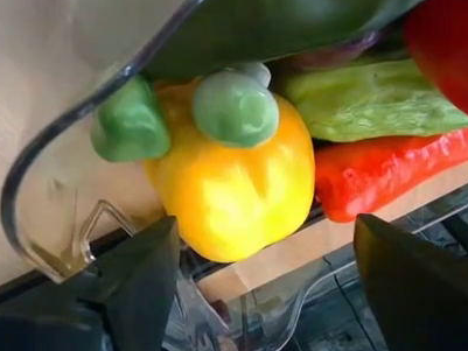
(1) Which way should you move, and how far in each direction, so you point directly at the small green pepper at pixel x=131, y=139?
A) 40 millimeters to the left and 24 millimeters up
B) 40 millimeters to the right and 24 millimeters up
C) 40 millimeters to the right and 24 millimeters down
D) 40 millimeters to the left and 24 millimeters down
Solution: A
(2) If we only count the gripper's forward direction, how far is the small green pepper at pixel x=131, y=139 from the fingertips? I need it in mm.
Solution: 16 millimeters
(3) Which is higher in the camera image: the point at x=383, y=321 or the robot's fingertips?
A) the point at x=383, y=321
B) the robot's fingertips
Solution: B
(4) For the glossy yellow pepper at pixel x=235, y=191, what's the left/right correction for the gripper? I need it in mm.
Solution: 8 millimeters to the left
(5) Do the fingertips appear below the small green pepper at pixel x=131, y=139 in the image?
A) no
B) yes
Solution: B
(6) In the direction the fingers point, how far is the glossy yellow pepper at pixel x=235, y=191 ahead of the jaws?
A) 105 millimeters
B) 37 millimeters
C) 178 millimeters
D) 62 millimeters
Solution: B
